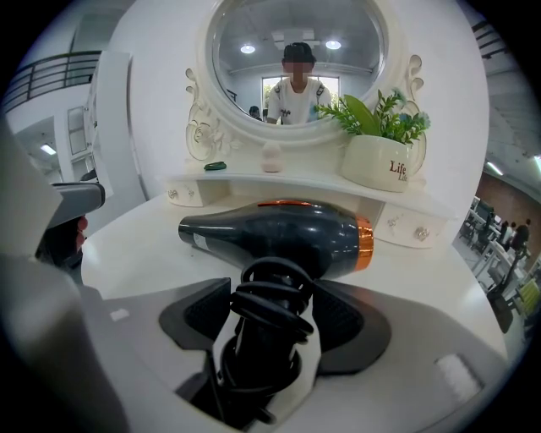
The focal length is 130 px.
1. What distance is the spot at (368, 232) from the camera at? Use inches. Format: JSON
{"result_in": 3.6}
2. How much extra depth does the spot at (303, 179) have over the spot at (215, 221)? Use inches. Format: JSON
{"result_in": 2.4}
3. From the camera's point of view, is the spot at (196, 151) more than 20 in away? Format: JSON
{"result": false}
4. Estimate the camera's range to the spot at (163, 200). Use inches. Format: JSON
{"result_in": 14.4}
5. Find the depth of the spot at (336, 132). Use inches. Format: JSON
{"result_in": 8.3}
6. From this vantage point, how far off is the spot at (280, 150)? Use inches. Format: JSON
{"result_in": 8.4}
